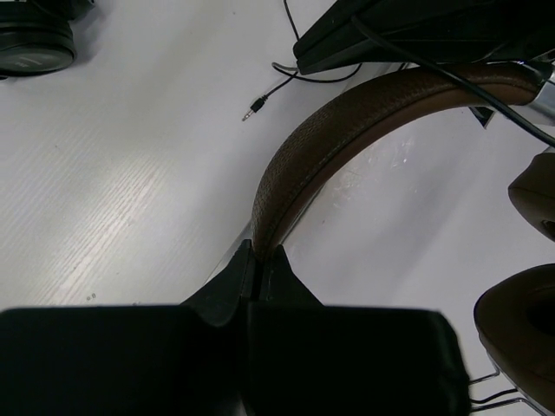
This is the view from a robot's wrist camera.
Query: The point at (x=383, y=144) and the point at (x=486, y=79): which of them is farther from the lens?
Result: The point at (x=383, y=144)
Query: Using depth, how far is the point at (x=486, y=79) from the point at (x=373, y=57), in millimeters? Say it as you would aloud.
Result: Forty-eight millimetres
Query: Which lies at a shorter distance from the camera: the point at (x=323, y=126) or the point at (x=373, y=57)?
Result: The point at (x=323, y=126)
Query: Report the depth difference of the point at (x=173, y=121) with respect to the point at (x=336, y=122). [millimeters] Say it as you would aloud.
Result: Two hundred thirteen millimetres
Query: What's the camera depth reading for the point at (x=44, y=81), in millimeters? Say it as you would aloud.
Result: Two hundred ninety-eight millimetres
Query: Can you measure the point at (x=173, y=121) to the point at (x=336, y=122), in millimeters? Say it as you would aloud.
Result: Two hundred fifty-two millimetres
Query: Using depth, how far is the point at (x=323, y=126) from the point at (x=383, y=144), in millimeters? Say it as you would aloud.
Result: Two hundred ninety millimetres
